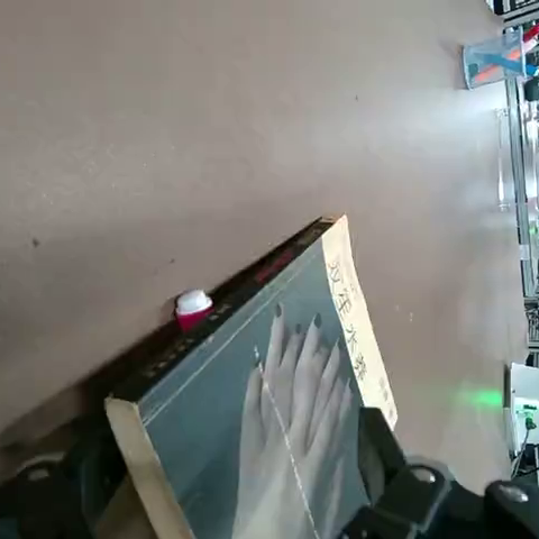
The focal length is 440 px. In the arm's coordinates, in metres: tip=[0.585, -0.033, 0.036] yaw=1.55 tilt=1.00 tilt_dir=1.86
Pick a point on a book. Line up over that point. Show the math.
Book: pixel (235, 427)
Going straight down, the gripper lands at: (233, 415)
Offset right in the picture ~ 0.000 m
Offset up in the picture ~ -0.005 m
Picture right, in the arm's axes = (cos(yaw), sin(yaw)) = (cos(1.55), sin(1.55)) = (0.021, 1.000)
Picture up, in the arm's axes = (-sin(yaw), cos(yaw)) = (-1.000, 0.021)
Move = offset right * picture right + offset up * picture up = 0.000 * (0.021, 1.000) + (-0.005) * (-1.000, 0.021) = (0.005, 0.000) m
Goal = tip + move = (0.585, -0.033) + (0.005, 0.000) = (0.590, -0.033) m
Distance to move = sqrt(0.005**2 + 0.000**2) = 0.005 m
Lined up already (within 0.02 m)? 0.005 < 0.02, so yes
